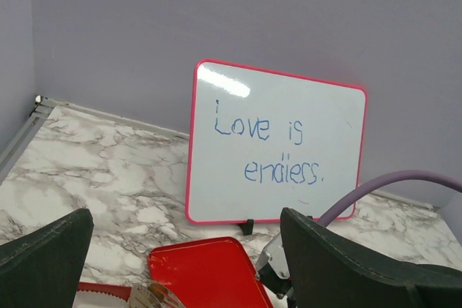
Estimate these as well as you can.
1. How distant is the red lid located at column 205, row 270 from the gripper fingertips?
roughly 42.0 cm
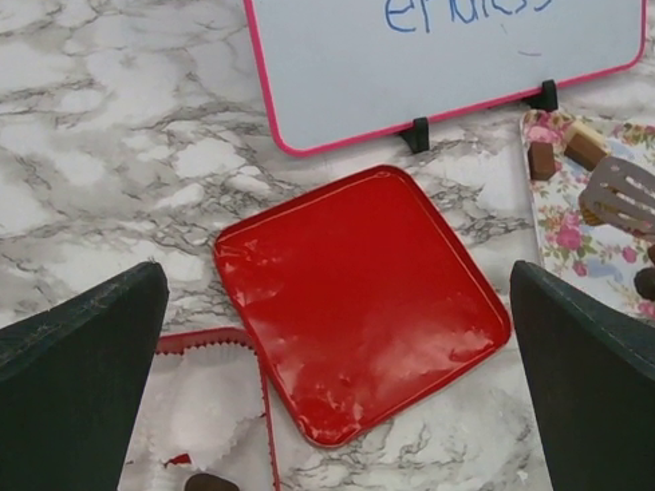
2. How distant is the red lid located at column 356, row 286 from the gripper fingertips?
roughly 31.1 cm
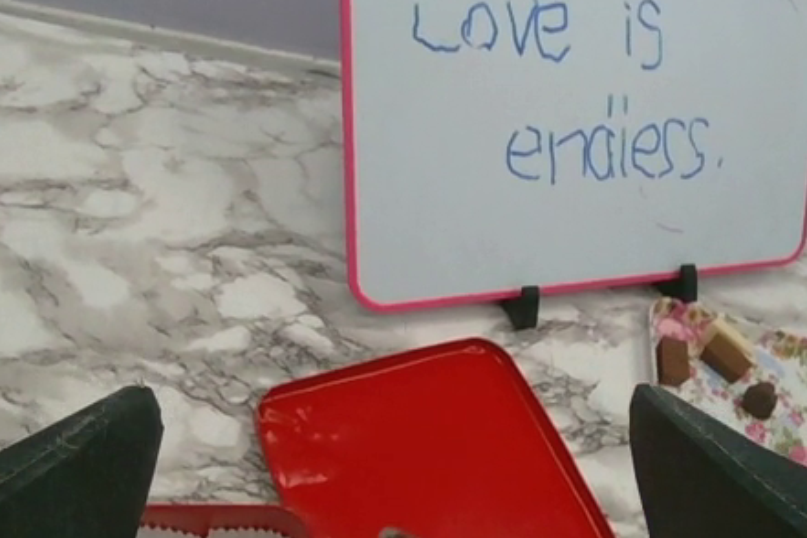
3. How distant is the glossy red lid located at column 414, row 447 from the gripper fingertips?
roughly 35.4 cm
